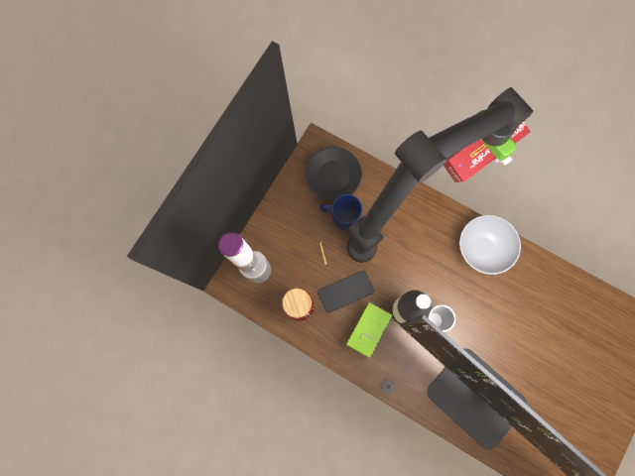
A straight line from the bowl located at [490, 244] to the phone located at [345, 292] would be 0.42 m long.
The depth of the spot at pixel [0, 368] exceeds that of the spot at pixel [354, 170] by 0.63 m.
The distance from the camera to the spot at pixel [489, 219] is 1.40 m.
